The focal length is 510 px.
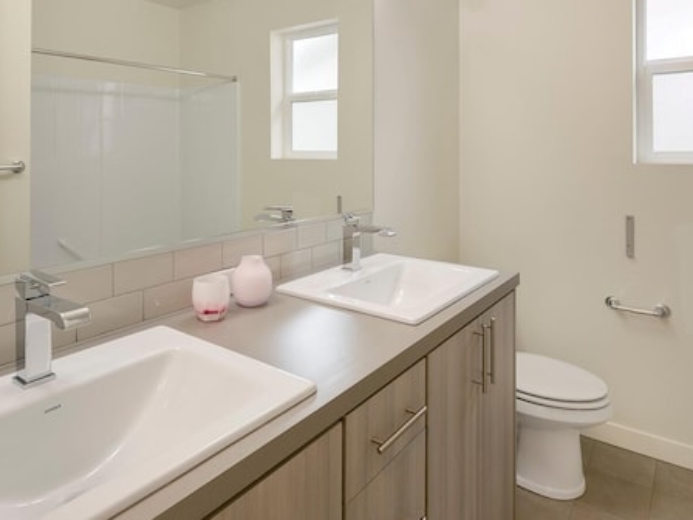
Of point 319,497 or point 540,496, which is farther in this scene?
point 540,496

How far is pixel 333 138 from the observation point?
1882 millimetres

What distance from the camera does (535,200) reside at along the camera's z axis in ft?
8.18

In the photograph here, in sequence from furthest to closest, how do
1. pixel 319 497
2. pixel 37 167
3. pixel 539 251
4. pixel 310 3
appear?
pixel 539 251 > pixel 310 3 > pixel 37 167 > pixel 319 497

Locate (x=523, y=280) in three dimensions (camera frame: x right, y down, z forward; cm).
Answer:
(89, 10, 258)

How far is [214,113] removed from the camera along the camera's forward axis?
141 centimetres

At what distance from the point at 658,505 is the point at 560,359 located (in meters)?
0.70

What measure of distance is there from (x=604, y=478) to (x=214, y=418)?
6.48 ft

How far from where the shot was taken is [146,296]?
118 cm

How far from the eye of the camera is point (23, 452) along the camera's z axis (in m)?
0.77

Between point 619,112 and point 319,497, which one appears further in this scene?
point 619,112

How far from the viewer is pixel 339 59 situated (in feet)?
6.08

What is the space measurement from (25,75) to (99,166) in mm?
228

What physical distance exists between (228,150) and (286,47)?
0.46m

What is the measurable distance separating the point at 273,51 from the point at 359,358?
3.61ft

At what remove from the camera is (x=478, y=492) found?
4.71ft

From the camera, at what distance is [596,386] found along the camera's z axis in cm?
206

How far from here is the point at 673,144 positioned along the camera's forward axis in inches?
88.3

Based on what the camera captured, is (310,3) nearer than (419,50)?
Yes

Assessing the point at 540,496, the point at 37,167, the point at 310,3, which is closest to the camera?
the point at 37,167

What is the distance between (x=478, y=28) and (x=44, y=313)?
243cm

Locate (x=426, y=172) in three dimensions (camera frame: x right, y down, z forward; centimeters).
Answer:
(38, -42, 241)

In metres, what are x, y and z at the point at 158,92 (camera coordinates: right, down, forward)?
(-0.47, -0.42, 1.24)
